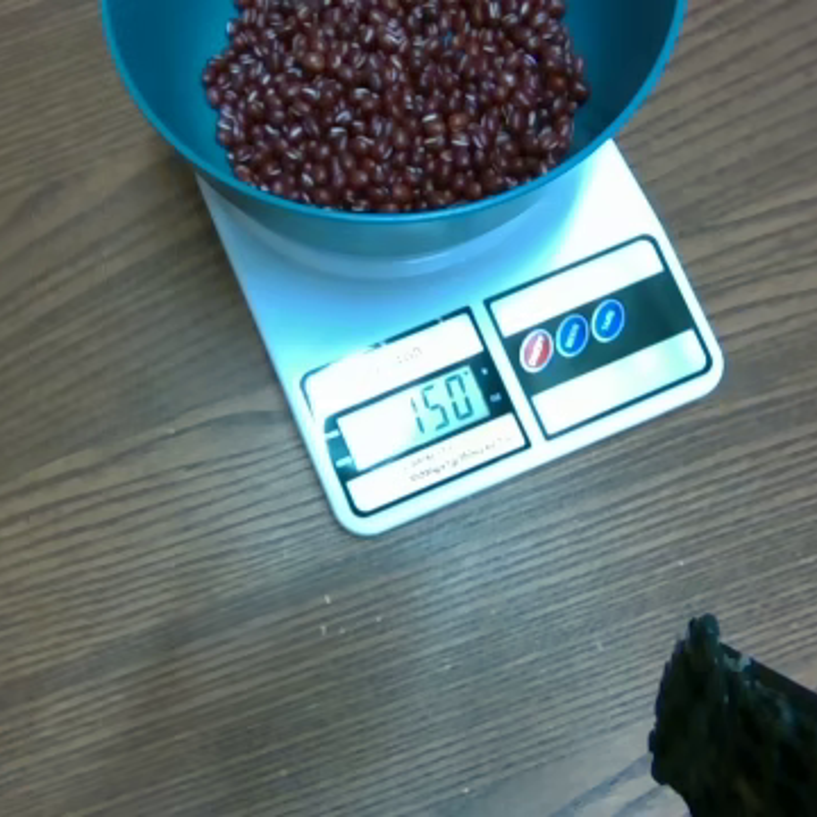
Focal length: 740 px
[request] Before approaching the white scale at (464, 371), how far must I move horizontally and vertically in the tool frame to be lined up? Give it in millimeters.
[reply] right: 51; down: 33
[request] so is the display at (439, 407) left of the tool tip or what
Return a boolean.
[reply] False
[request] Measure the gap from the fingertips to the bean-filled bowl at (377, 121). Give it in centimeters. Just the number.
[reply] 20.0
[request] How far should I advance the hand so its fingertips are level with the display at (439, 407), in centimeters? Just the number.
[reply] 16.9
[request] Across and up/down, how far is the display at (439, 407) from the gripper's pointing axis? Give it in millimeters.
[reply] right: 42; down: 44
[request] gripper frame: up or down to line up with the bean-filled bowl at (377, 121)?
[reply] up
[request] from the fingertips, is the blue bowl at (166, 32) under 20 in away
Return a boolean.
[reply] True
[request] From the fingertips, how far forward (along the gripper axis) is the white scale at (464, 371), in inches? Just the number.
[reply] 6.9
